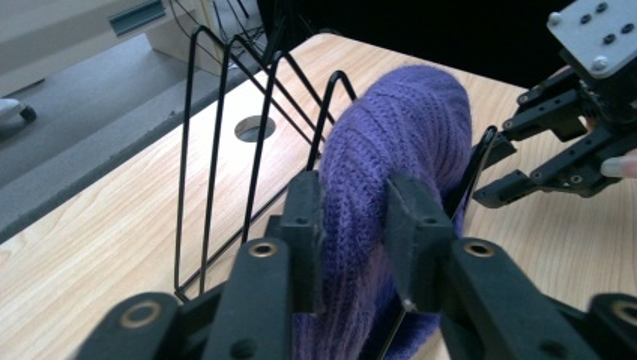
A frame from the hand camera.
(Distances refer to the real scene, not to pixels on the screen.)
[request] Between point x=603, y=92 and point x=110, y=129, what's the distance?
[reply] about 152.1 cm
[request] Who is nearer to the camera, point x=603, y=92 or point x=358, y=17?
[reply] point x=603, y=92
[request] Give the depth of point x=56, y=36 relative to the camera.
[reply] about 100.4 cm
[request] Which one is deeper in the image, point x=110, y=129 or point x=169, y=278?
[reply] point x=110, y=129
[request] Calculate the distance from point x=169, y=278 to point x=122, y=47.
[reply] about 195.1 cm
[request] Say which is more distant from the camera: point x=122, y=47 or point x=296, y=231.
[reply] point x=122, y=47
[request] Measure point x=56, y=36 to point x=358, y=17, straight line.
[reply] about 111.0 cm
